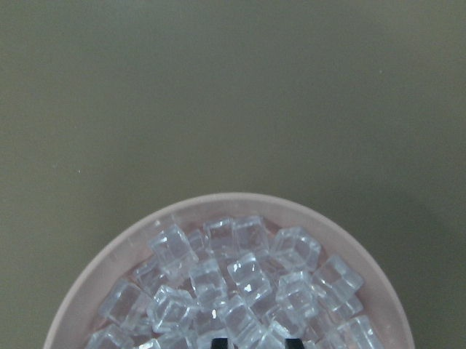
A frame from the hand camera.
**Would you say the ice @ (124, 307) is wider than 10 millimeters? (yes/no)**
Yes.

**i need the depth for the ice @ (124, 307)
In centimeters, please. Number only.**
21.5

